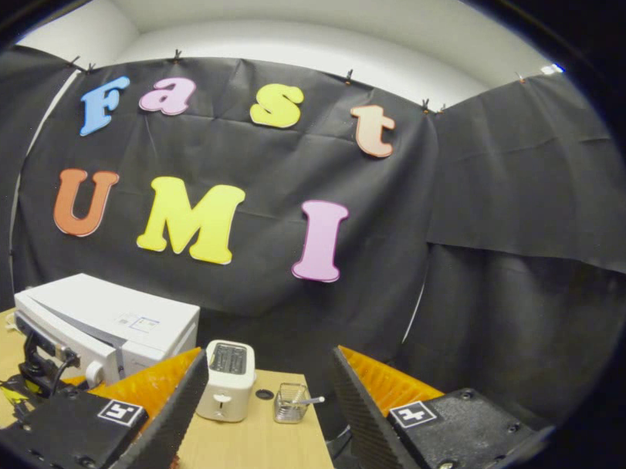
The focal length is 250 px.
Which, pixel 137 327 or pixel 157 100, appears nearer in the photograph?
pixel 137 327

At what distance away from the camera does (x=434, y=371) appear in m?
0.621

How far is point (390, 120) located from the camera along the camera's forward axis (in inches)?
35.29

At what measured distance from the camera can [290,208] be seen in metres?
0.853

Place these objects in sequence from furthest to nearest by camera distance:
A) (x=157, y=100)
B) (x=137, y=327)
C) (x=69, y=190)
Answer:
(x=157, y=100) > (x=69, y=190) > (x=137, y=327)

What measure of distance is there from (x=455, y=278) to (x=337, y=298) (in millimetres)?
424

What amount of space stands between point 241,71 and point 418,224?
3.374 ft

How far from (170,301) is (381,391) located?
66.5 centimetres

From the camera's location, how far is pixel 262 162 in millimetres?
849

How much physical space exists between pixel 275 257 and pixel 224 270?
0.604ft

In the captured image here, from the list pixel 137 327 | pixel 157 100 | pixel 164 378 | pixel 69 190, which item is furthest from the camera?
pixel 157 100

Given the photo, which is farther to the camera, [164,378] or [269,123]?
[269,123]

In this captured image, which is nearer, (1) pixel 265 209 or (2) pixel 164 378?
(2) pixel 164 378

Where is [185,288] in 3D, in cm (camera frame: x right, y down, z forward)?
(-43.8, 21.2, 75.0)

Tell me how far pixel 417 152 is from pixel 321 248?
606mm

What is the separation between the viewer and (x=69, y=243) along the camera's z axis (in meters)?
0.609

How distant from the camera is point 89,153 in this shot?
0.646 m

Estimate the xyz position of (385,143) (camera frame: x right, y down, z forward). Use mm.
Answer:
(301, -407, 892)

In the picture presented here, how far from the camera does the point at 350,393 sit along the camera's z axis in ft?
0.321

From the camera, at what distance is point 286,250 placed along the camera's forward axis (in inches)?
32.67

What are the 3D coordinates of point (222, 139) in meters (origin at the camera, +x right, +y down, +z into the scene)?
(-0.317, -0.415, 0.815)

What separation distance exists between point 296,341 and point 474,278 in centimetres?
65.9

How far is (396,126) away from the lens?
0.904 m
